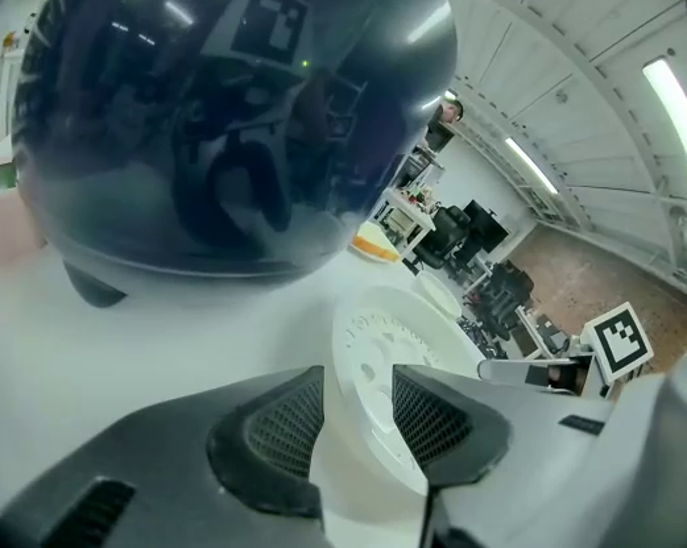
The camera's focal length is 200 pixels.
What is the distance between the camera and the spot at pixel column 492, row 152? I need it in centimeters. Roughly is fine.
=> That's 307 cm.
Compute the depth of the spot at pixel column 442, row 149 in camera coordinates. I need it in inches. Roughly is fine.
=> Depth: 144 in.
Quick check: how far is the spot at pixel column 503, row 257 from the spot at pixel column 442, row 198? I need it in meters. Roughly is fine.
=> 2.09 m
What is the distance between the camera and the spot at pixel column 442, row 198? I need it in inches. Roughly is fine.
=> Around 157 in.
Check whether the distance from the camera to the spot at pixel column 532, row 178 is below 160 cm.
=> No
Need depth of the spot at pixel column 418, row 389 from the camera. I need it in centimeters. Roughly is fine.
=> 8 cm, roughly.
